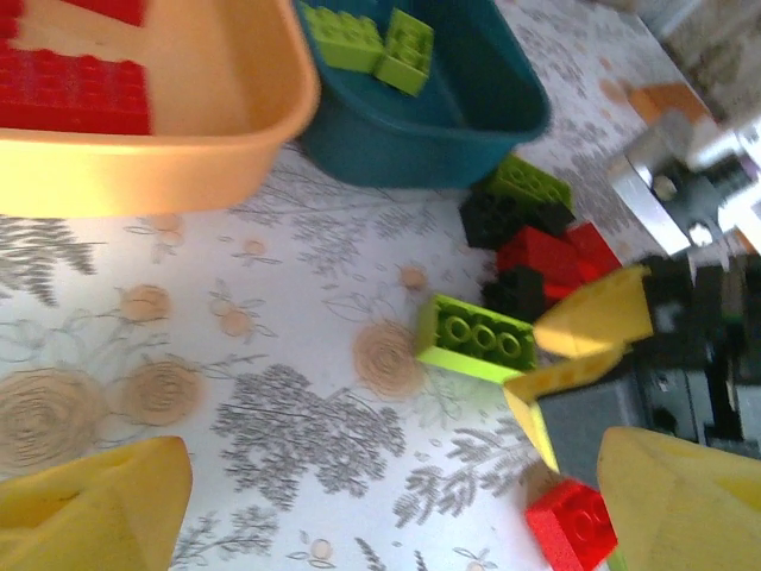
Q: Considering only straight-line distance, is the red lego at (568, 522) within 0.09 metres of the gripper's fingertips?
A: no
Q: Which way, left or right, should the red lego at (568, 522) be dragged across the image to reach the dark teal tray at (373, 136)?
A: left
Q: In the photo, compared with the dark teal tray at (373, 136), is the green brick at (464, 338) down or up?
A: down
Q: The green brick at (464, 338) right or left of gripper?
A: right
